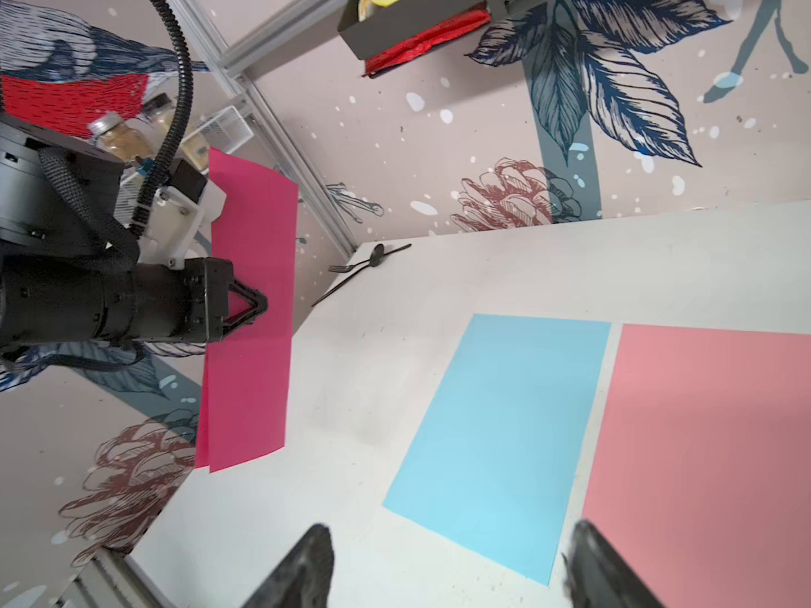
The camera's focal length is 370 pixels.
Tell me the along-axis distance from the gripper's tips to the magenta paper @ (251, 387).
Something like 0.251 m.

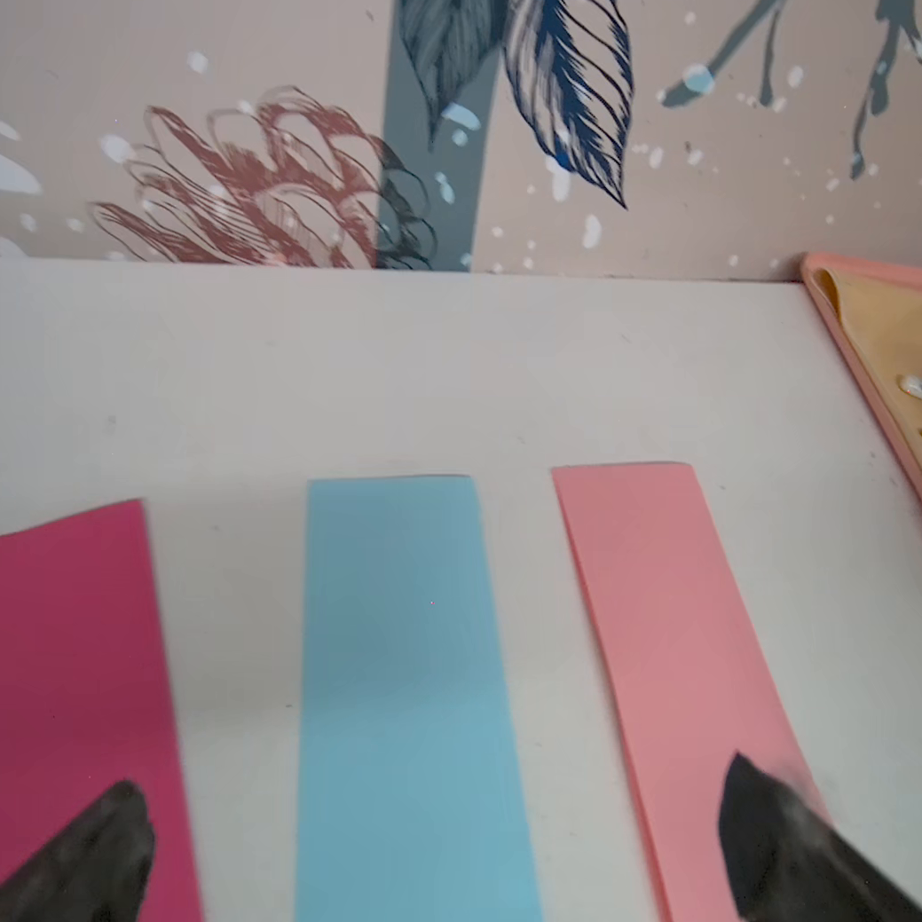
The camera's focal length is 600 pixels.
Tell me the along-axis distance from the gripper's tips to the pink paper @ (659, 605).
Something like 0.224 m.

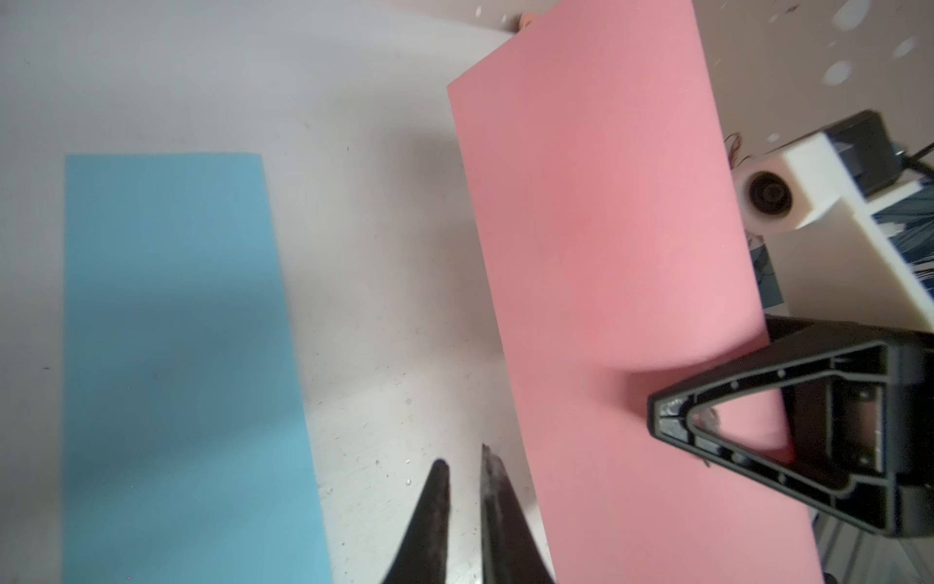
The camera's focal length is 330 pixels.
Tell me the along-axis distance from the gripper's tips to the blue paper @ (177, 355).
Something like 0.092 m.

